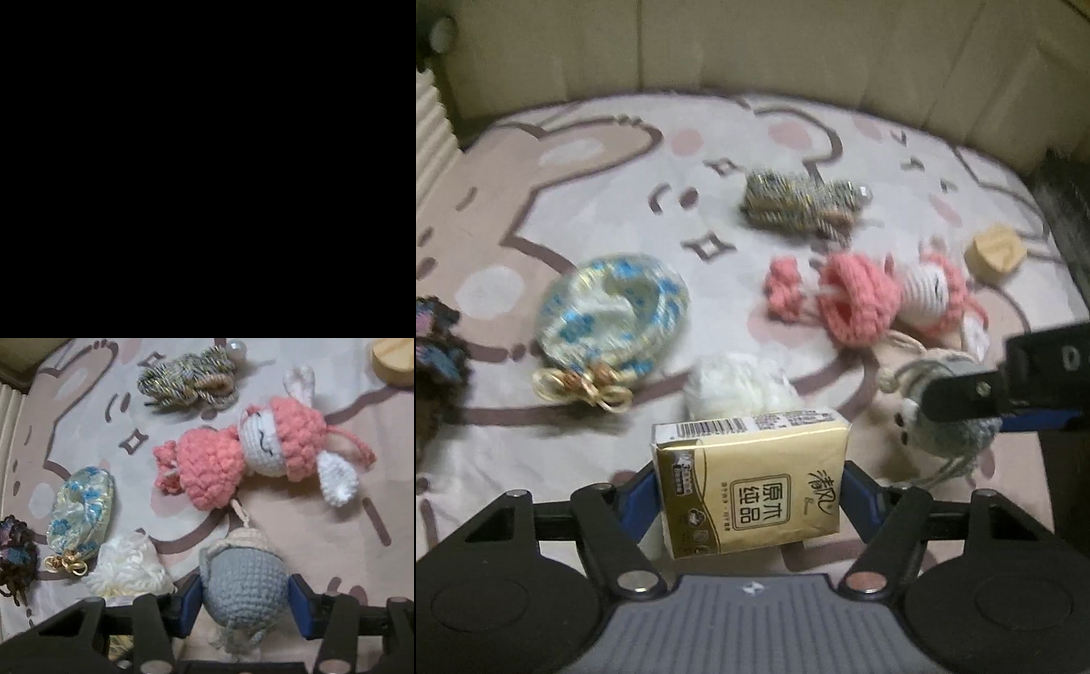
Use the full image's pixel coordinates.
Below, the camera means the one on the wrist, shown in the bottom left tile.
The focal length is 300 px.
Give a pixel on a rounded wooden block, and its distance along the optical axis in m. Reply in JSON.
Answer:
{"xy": [413, 346], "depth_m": 0.168}

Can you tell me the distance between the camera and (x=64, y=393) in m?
0.38

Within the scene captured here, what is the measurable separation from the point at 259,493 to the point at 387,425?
0.355ft

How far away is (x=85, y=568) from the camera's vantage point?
26.4 cm

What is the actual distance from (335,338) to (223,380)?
0.11 m

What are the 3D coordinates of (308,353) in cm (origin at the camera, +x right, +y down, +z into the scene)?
(8.4, -13.3, 22.8)

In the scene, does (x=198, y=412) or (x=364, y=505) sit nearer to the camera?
(x=364, y=505)

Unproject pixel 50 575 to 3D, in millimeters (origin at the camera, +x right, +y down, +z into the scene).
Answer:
(-180, 78, 309)

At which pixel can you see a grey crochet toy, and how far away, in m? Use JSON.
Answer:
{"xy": [246, 583], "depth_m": 0.121}

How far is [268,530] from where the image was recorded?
0.21m

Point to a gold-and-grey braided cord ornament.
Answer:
(188, 382)

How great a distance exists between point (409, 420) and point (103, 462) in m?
0.28

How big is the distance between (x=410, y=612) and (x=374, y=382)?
0.633ft

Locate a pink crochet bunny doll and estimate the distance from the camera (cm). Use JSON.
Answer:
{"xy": [254, 452], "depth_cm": 18.3}

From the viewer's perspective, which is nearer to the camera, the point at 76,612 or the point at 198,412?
the point at 76,612

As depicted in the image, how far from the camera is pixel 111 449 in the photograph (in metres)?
0.30

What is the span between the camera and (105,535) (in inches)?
10.88

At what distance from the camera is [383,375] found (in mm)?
189

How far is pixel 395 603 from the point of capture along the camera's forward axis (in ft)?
0.26

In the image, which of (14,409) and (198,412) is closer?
(198,412)

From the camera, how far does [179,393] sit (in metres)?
0.24
